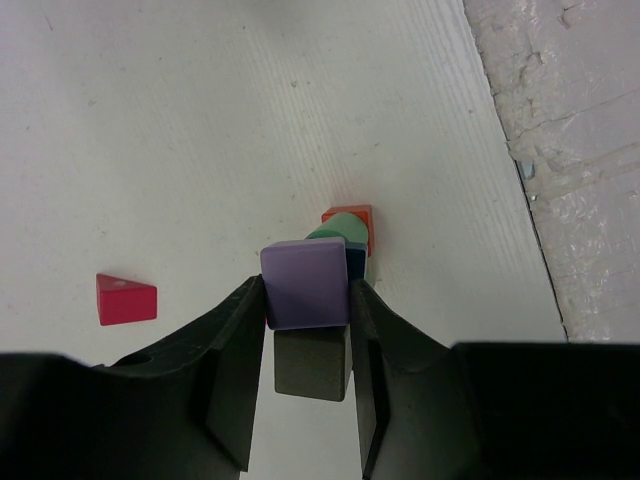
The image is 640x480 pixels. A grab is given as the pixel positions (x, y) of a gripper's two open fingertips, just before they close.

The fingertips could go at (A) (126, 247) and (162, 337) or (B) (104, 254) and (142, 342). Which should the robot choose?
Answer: B

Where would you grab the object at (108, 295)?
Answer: [[122, 269], [122, 327]]

